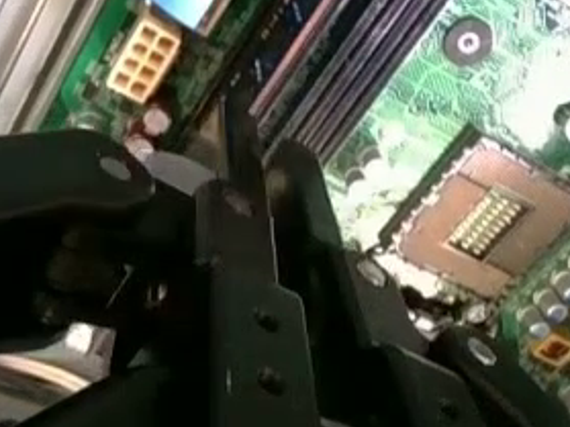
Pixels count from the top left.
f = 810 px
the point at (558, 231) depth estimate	0.230 m.
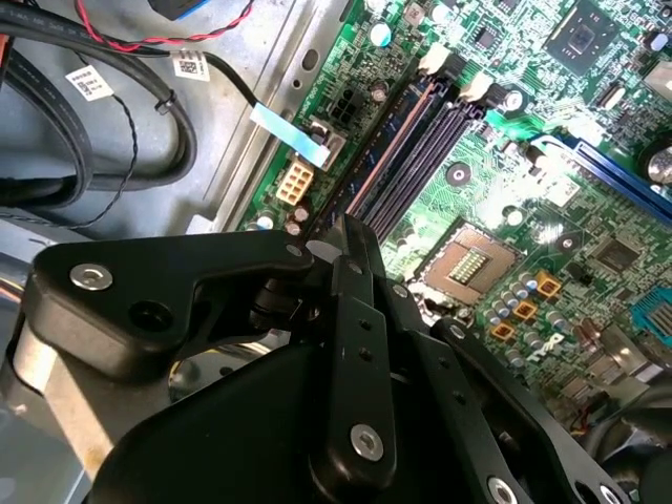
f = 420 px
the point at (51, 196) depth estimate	0.190 m.
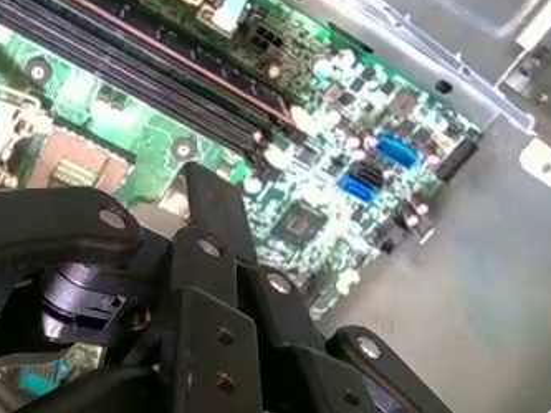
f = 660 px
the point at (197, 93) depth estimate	0.289 m.
